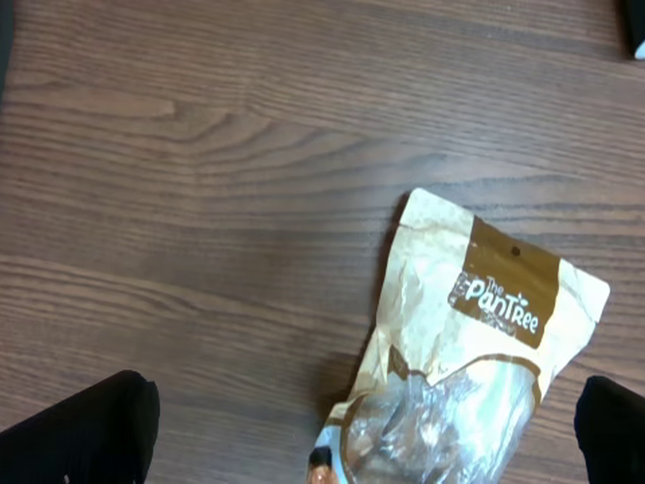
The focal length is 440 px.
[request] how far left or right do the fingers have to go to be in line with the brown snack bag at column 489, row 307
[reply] 7.8 centimeters to the right
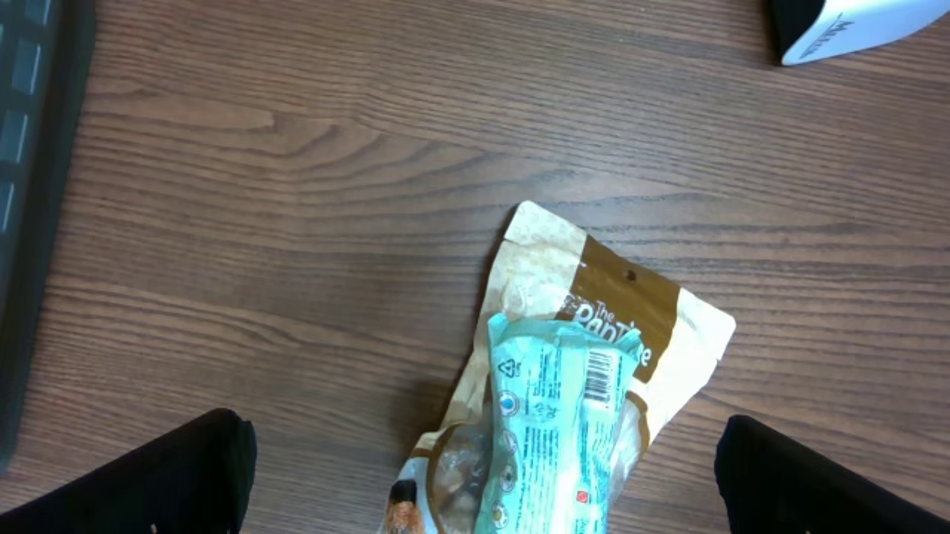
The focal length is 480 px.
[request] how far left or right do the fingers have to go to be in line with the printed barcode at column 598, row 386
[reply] 6.2 centimeters to the right
